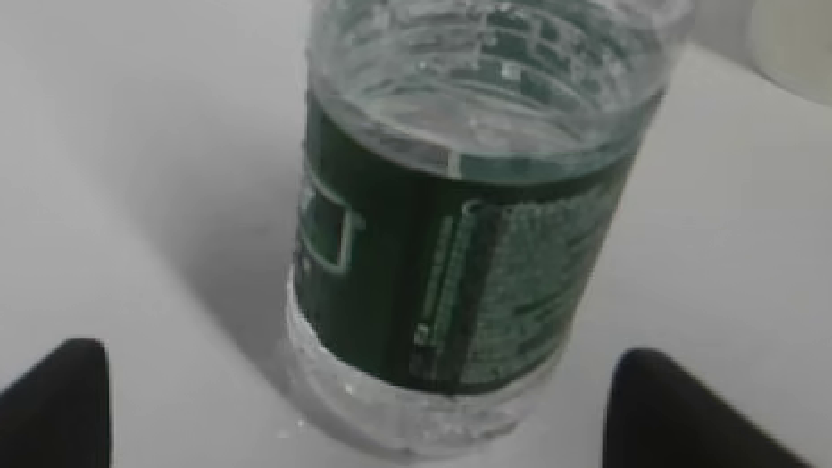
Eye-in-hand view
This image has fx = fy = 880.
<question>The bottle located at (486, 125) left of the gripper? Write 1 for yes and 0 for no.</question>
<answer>0</answer>
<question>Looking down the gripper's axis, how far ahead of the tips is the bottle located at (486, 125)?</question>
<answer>Looks like 0.8 in.</answer>
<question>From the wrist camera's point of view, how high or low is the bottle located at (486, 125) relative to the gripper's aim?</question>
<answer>You need 1.2 in up.</answer>
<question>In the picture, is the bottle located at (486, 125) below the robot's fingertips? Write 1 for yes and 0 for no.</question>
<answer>0.</answer>
